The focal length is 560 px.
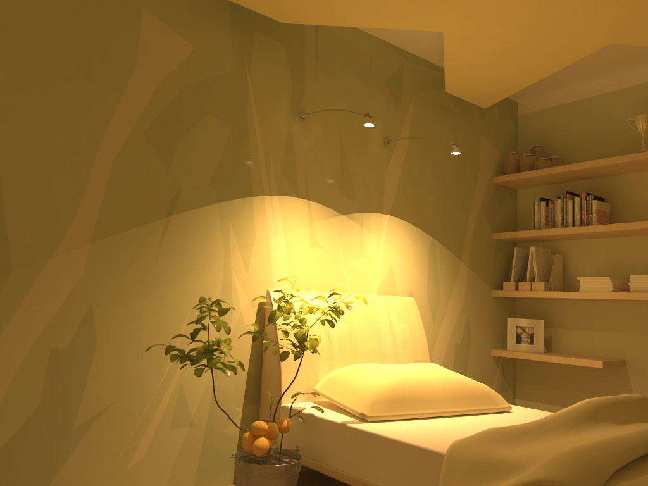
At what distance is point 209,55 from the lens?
2584 mm

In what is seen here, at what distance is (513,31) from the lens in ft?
8.72

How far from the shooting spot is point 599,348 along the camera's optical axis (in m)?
3.57

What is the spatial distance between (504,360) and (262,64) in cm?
258

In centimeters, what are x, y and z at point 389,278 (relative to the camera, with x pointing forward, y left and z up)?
(325, -38, -21)

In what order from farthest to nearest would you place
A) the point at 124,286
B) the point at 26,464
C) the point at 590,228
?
the point at 590,228 > the point at 124,286 > the point at 26,464

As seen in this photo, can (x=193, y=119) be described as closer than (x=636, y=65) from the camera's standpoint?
Yes

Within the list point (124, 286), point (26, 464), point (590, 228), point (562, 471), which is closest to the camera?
point (562, 471)

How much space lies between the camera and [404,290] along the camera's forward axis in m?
3.33

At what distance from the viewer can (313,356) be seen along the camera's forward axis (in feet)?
8.68

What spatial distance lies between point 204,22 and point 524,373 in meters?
3.08

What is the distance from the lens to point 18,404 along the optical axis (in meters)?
2.02

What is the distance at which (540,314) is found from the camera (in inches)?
154

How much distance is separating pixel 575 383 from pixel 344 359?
182 centimetres

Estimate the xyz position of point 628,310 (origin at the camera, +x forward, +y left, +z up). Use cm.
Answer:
(346, -187, -42)

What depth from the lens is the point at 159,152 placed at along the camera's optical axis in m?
2.41

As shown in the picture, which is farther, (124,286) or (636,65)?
(636,65)

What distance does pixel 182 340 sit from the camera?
2.43m

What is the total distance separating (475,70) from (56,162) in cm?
219

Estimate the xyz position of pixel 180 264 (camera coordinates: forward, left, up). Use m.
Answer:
(2.44, 0.63, -0.09)

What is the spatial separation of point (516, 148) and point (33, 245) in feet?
10.9

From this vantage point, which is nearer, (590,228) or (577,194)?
(590,228)

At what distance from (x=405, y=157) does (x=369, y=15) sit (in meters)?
1.02
